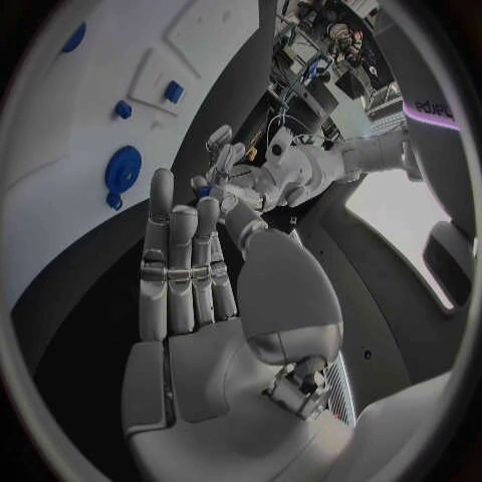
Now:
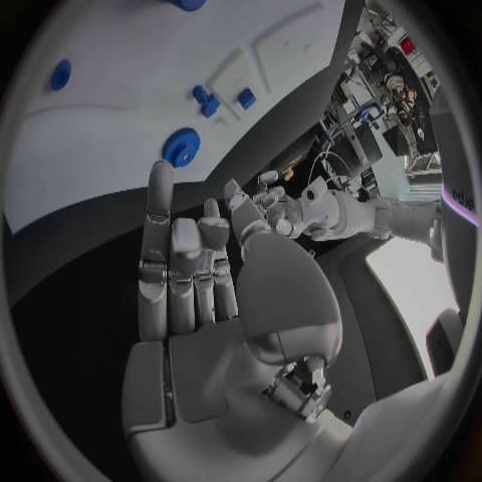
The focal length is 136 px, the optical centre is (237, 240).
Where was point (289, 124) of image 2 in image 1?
[235, 101]
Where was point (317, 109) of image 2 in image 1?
[262, 78]
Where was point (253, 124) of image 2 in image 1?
[194, 114]
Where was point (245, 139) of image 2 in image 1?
[191, 133]
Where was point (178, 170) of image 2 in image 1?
[128, 192]
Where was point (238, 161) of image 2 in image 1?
[192, 158]
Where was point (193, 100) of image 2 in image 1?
[118, 118]
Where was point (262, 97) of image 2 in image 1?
[193, 84]
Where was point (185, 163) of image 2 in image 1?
[131, 182]
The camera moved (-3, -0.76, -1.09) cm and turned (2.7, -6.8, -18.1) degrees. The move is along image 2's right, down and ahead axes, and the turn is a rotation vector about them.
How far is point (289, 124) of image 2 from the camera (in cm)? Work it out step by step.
In image 1: (235, 101)
Lens distortion: too large to triangulate
Estimated depth ≈ 36.4 cm
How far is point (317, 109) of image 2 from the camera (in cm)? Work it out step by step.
In image 1: (262, 78)
Lens distortion: too large to triangulate
Estimated depth ≈ 35.6 cm
